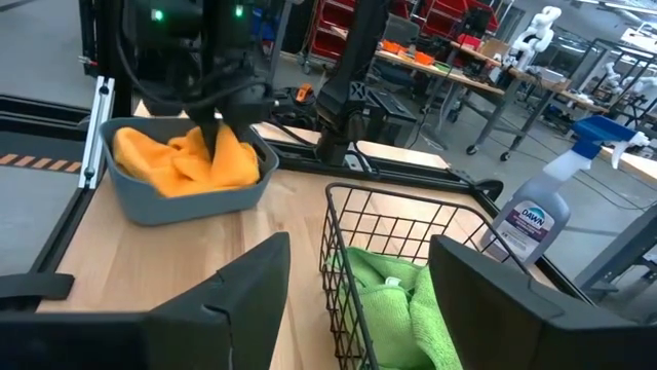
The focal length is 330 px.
What lateral offset separates the tub at (176, 200) from the gripper's fingertips? -> 191 mm left, approximately.
Does the TCP fall short of the tub at (176, 200) after 100 mm along its heading? Return a boolean. -> True
